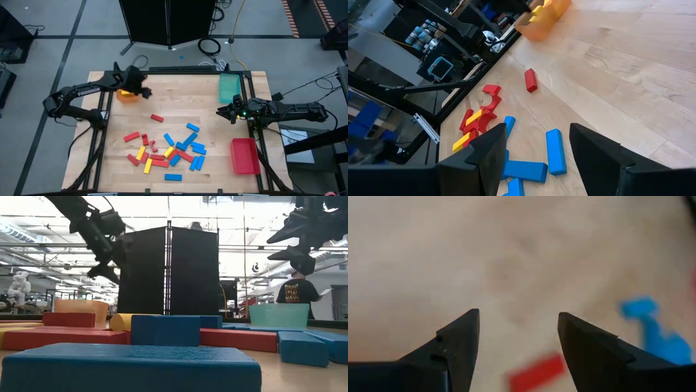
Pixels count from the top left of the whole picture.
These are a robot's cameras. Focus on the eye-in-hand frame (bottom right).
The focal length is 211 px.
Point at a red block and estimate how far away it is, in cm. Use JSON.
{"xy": [537, 373], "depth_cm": 25.2}
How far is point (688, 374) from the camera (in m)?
0.041
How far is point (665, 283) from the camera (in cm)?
40.5
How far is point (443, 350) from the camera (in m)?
0.065
